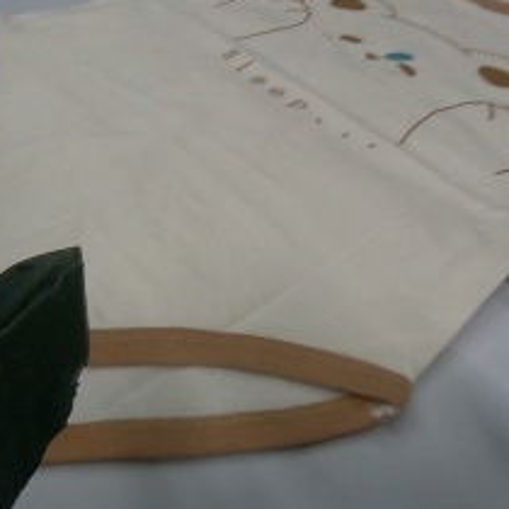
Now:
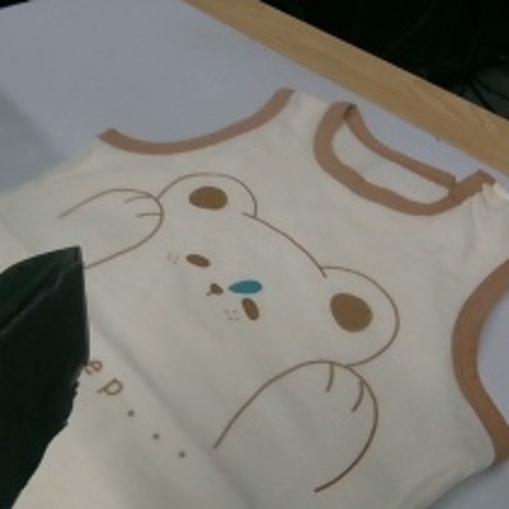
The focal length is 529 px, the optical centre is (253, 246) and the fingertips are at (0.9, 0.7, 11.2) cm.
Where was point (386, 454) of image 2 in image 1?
out of view
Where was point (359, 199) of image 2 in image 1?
[488, 12]
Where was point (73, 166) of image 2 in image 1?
out of view
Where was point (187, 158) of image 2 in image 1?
out of view
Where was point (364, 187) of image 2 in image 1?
[491, 3]
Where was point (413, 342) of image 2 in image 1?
out of view
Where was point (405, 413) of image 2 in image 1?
out of view
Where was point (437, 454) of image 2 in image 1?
out of view
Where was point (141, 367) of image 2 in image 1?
[319, 93]
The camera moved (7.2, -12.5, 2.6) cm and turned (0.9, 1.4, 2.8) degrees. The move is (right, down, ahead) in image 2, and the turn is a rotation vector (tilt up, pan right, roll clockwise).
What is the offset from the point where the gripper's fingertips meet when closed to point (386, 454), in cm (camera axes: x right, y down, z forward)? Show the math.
Match in image 1: out of view, so can't triangulate
Depth ≈ 21.0 cm
Right of the camera = (x - centre x) × depth / focal length = (386 - 253) × 21.0 / 529 = 5.3 cm
Down from the camera = (y - centre y) × depth / focal length = (454 - 246) × 21.0 / 529 = 8.3 cm
From the fingertips = (right, down, depth) - fingertips = (5.3, 8.3, 21.0) - (0.9, 0.7, 11.2) = (4.4, 7.6, 9.8) cm
Would the fingertips close on that exact spot? no
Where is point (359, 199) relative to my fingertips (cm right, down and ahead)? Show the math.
Match in image 1: (488, 12)
Lens distortion: small
Corrected for the turn = (488, 12) rotated by (-0.9, -1.4, -2.8) degrees = (460, 14)
Parallax in y = 14 - 199 = -185 px
Pixels from centre = 14 - 246 = -232 px
Depth = (focal length × move down - pixels from centre × move ahead) / parallax = (529 × (-12.5) - (-232) × 2.6) / (-185) = (-6612.5 - (-603.2)) / (-185) = -6009.3 / (-185) = 32.5 cm
Right of the camera = (x - centre x) × depth / focal length = (359 - 253) × 32.5 / 529 = 6.5 cm
Down from the camera = (y - centre y) × depth / focal length = (199 - 246) × 32.5 / 529 = -2.9 cm
From the fingertips = (right, down, depth) - fingertips = (6.5, -2.9, 32.5) - (0.9, 0.7, 11.2) = (5.6, -3.6, 21.3) cm
Would the fingertips close on that exact spot? no
